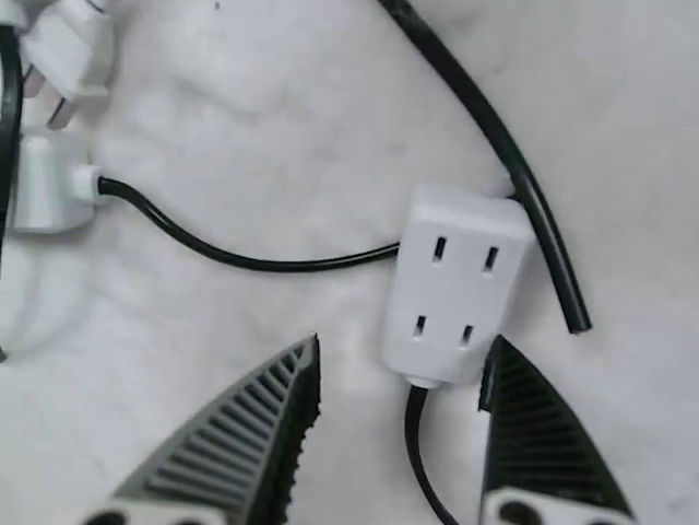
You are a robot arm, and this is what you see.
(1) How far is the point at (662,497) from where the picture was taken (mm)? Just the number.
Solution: 150
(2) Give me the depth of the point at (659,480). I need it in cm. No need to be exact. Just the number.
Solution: 15
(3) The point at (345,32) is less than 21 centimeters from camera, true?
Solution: yes
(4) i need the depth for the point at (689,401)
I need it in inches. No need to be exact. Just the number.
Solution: 5
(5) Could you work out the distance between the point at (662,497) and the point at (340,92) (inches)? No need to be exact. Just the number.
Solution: 6
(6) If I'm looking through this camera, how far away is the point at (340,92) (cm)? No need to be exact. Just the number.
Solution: 13
